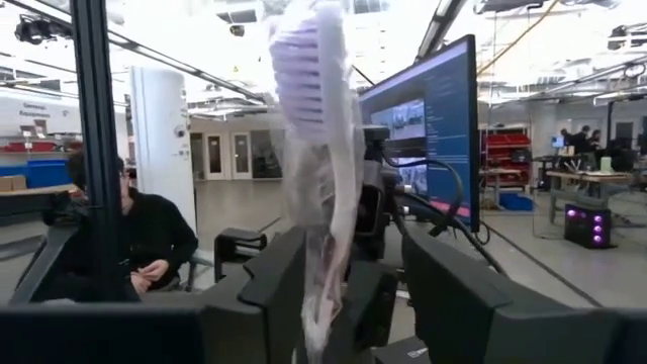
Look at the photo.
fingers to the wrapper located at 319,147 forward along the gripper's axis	12 mm.
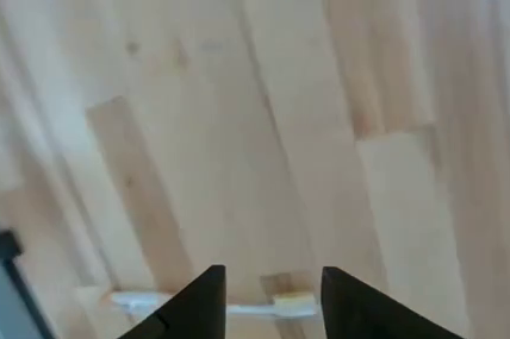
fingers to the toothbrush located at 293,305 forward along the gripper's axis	141 mm.
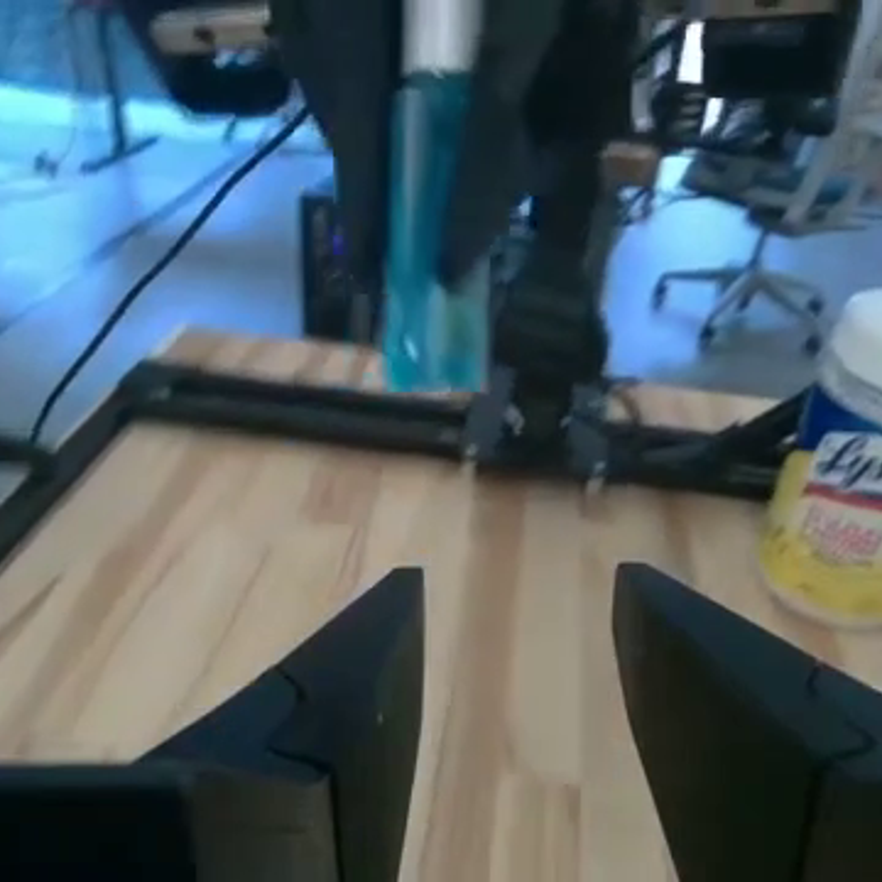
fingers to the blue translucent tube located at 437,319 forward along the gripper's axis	70 mm.
